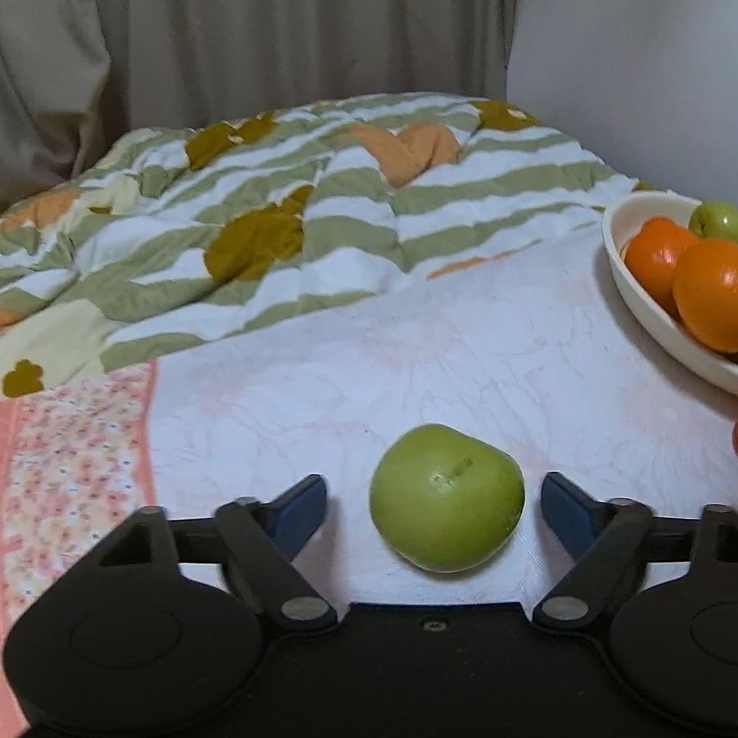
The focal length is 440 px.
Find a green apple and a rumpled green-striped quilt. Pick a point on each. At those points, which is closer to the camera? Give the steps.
Green apple: pixel (446, 495), depth ~ 13.1 cm
Rumpled green-striped quilt: pixel (257, 206), depth ~ 62.1 cm
Depths: 13.1 < 62.1
Closer to the camera: green apple
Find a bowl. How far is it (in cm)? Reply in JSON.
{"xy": [618, 268], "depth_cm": 22.5}
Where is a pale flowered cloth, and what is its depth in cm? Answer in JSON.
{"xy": [434, 353], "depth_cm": 22.2}
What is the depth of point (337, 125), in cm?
78.2
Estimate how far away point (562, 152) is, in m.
0.773
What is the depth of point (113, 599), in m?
0.053
